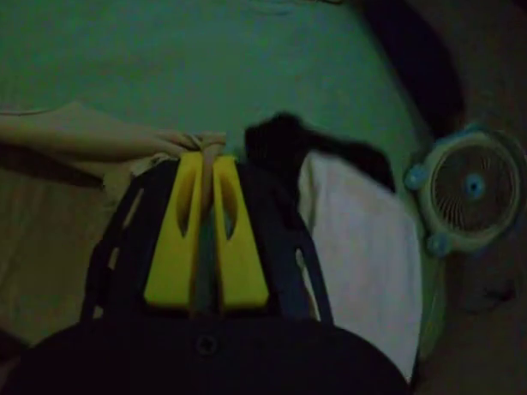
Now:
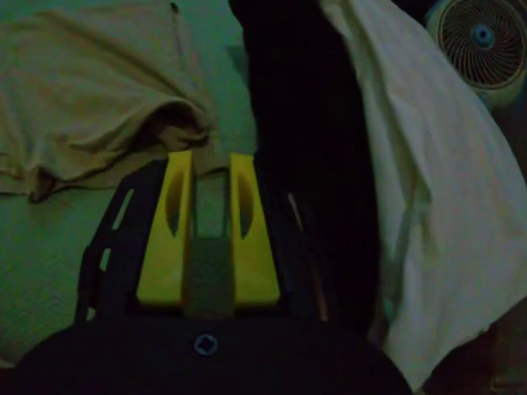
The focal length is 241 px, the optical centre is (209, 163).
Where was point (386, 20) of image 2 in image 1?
[349, 250]
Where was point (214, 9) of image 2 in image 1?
[244, 95]
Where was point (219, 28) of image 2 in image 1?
[241, 124]
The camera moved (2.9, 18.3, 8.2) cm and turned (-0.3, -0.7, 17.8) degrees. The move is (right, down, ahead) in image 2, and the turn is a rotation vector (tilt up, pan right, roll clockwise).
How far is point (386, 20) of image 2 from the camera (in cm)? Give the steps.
Same point in image 1: (349, 250)
Lens distortion: too large to triangulate
Estimated depth ~ 17.1 cm
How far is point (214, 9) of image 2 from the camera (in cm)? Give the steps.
Same point in image 1: (244, 95)
Lens distortion: too large to triangulate
Estimated depth ~ 54.0 cm
